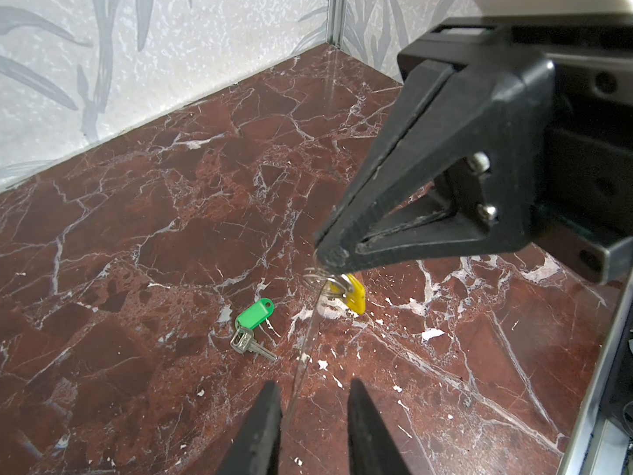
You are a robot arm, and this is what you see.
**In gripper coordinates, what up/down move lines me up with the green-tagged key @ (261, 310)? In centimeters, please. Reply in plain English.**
The up/down offset of the green-tagged key @ (261, 310) from the tool axis, in the gripper's own frame, is 14.9 centimeters down.

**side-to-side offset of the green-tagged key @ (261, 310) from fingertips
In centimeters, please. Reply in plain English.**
The arm's lateral step to align the jaws with the green-tagged key @ (261, 310) is 5.9 centimeters to the left.

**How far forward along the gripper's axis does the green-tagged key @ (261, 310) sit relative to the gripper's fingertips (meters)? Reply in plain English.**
Along the tool axis, the green-tagged key @ (261, 310) sits beyond the tool tip by 0.210 meters.

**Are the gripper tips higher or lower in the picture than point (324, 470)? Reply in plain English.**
In the picture, the gripper tips appear higher than point (324, 470).

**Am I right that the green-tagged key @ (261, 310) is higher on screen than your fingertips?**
Yes.

